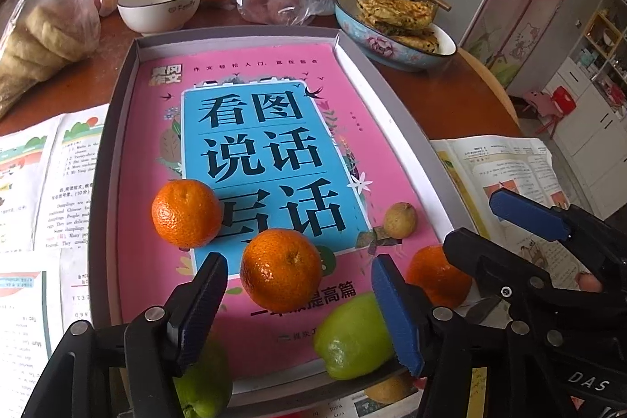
[request] Identify the one closer to the camera: the tray or the orange at pixel (281, 269).
Options: the tray | the orange
[reply] the orange
[request] What gripper opening do I need for the orange at pixel (281, 269)?
Options: 0.3 in | 1.5 in | 0.7 in | 0.1 in
[reply] 1.5 in
[request] What's the distance from my viewpoint to the small brown fruit at pixel (401, 218)?
Options: 9.5 in | 6.5 in
[reply] 6.5 in
